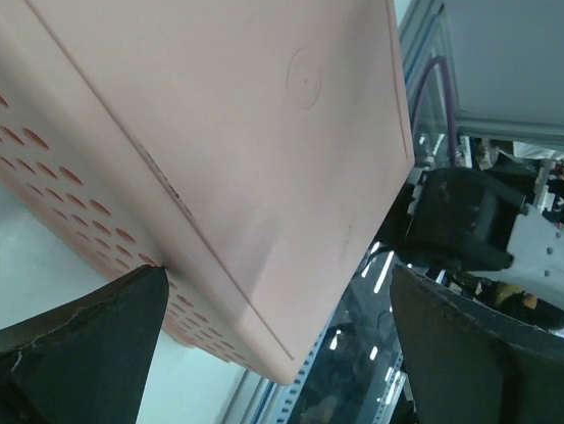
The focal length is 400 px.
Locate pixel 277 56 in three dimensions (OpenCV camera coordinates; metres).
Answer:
(-0.002, -0.060, 0.155)

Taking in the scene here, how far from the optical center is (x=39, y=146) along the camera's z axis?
0.11 m

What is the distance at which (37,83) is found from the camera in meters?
0.09

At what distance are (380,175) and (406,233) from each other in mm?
94

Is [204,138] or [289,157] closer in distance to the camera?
[204,138]

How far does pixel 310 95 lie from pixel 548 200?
289.7 cm

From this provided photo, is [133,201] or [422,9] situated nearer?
[133,201]

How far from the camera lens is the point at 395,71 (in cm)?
24.5

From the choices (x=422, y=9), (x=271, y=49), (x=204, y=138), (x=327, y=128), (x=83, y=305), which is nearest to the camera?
(x=83, y=305)

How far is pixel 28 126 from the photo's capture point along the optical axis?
10.5cm

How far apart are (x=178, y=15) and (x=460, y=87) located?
2.019ft

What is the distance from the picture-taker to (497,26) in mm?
514

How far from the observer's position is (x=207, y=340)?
7.99 inches

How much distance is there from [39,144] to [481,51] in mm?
598

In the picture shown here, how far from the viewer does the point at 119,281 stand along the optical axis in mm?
120

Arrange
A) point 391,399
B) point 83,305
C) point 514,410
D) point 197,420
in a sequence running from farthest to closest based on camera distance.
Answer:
point 391,399
point 197,420
point 83,305
point 514,410

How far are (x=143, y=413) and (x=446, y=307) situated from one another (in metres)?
0.22

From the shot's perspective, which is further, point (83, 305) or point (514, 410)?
point (83, 305)

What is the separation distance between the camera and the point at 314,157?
0.620ft

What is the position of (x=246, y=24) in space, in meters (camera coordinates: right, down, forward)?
(-0.012, -0.064, 0.138)

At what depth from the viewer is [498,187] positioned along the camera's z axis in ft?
1.04

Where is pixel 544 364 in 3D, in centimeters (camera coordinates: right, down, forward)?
(4.1, 2.4, 6.2)

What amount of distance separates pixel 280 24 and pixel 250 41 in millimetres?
20
